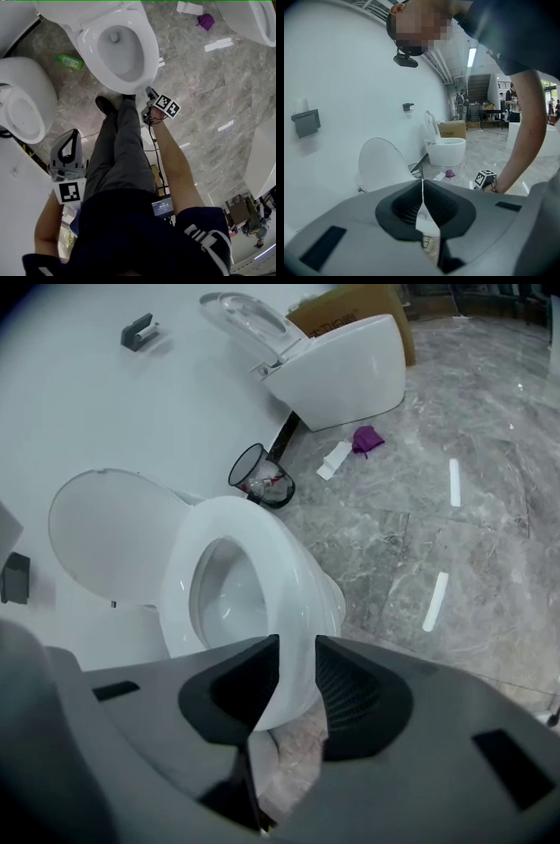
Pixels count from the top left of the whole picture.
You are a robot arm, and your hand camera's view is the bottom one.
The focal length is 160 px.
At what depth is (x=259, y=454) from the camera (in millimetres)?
706

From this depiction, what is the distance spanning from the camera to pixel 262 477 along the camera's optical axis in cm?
74.4

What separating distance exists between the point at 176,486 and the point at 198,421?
0.351 meters

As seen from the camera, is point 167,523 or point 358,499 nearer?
point 167,523

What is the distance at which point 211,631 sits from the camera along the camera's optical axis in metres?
0.423

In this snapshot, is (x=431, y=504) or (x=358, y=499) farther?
(x=358, y=499)

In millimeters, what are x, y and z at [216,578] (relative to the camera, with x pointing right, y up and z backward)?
(-188, -43, -472)

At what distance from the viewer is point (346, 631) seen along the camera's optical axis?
1.548 ft

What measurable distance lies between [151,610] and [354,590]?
633 mm

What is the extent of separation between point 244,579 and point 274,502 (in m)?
0.487

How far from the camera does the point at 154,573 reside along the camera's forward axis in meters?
0.429

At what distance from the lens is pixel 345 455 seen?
63.8 centimetres

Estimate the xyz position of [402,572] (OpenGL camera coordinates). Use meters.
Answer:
(0.351, -0.025, -0.402)

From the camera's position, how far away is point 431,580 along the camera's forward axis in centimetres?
34.0

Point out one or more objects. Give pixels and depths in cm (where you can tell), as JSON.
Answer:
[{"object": "toilet seat", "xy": [284, 567]}, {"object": "small waste basket", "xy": [263, 474], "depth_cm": 73.9}]

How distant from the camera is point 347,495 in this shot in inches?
23.22

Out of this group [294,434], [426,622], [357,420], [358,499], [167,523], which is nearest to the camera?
[426,622]

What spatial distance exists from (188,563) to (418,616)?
620 mm
